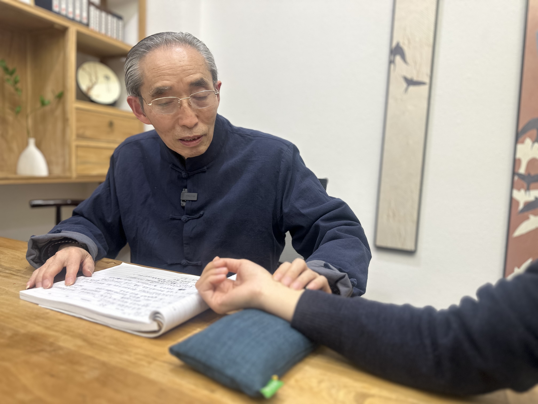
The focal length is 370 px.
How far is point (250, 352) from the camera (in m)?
0.458
